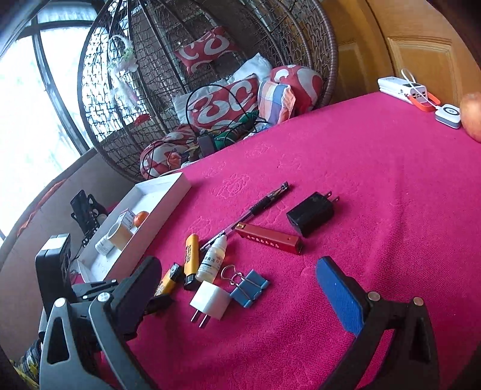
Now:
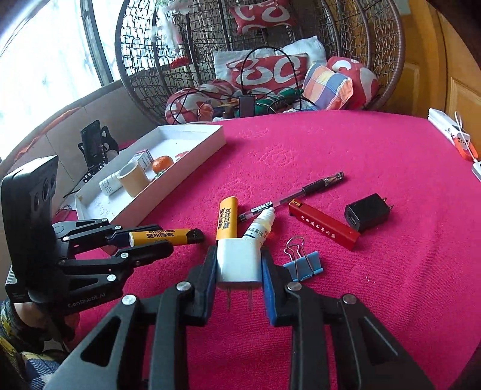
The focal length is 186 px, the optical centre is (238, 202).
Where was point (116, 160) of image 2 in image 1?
[105, 223]
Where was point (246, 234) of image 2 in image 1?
[203, 263]
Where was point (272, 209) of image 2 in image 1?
[223, 236]
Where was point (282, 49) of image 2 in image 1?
[232, 76]
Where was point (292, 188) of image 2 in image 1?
[243, 212]
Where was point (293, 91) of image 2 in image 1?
[250, 115]
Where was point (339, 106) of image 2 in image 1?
[288, 115]
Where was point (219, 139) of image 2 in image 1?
[183, 184]
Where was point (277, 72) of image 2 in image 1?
[232, 101]
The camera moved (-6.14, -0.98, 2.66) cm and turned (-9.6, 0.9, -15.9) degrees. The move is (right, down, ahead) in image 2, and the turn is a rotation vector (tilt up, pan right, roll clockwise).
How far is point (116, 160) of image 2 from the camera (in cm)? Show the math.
Match in image 1: (105, 223)
Lens distortion: too large to triangulate
Depth by eye ≈ 39.1 cm
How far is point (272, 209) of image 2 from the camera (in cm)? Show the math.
Match in image 1: (223, 236)
Lens distortion: small
With the camera's turn undone = (223, 236) rotated by (9.6, -0.9, 15.9) degrees = (216, 199)
Shift in x = 216 − 272 = -56 px
Pixels from centre = 216 − 238 = -22 px
Depth = (focal length × move right − pixels from centre × move ahead) ÷ shift = (186 × (-6.14) − (-22) × 2.66) ÷ (-56) = (-1142.04 − (-58.52)) ÷ (-56) = -1083.52 ÷ (-56) = 19.3 cm
